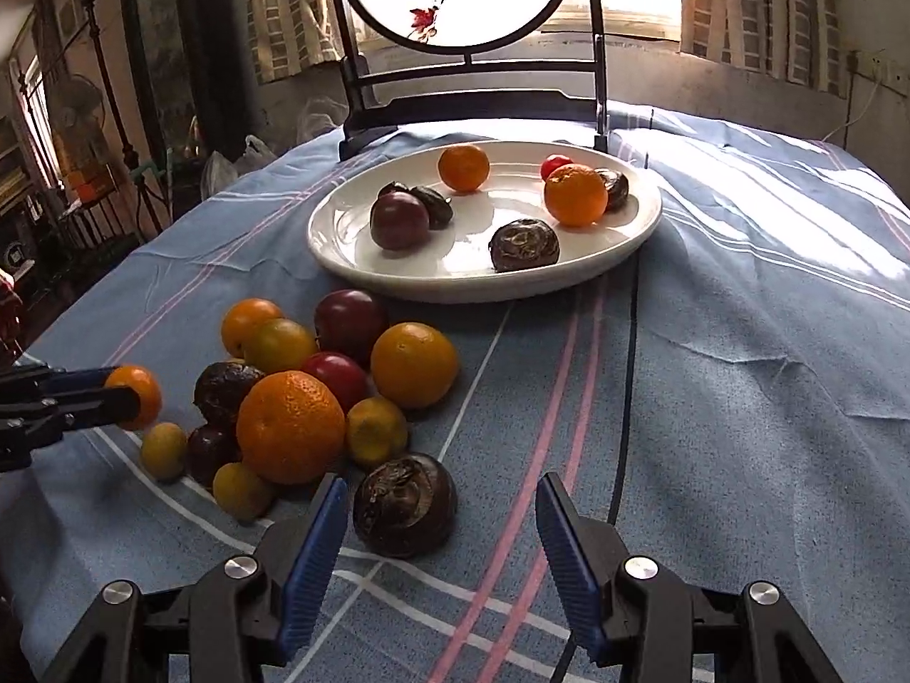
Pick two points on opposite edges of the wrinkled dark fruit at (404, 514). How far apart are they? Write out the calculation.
Real size ≈ 3.8 cm
Opposite edges: (404, 453), (404, 559)
Apparent size = 559 - 453 = 106 px
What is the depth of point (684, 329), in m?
0.210
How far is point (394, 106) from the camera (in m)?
0.546
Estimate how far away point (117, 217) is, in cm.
212.4
